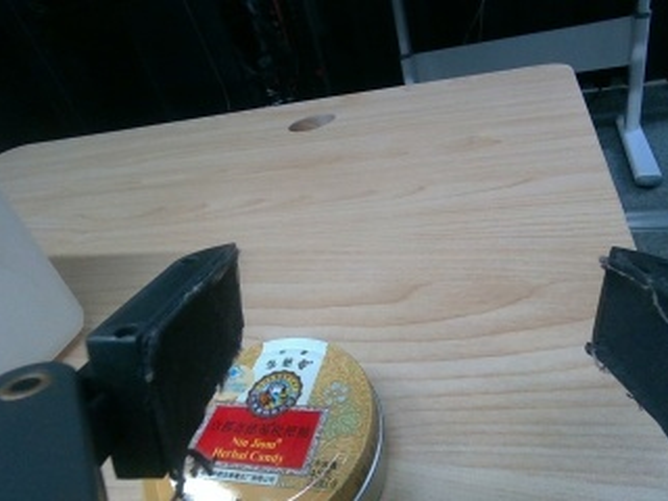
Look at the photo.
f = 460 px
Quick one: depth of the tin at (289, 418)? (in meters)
Its depth is about 0.137 metres.
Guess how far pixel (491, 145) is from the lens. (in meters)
About 0.318 metres from the camera.
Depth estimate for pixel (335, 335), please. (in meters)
Approximately 0.197 metres.
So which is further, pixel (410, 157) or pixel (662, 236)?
Pixel (662, 236) is more distant.
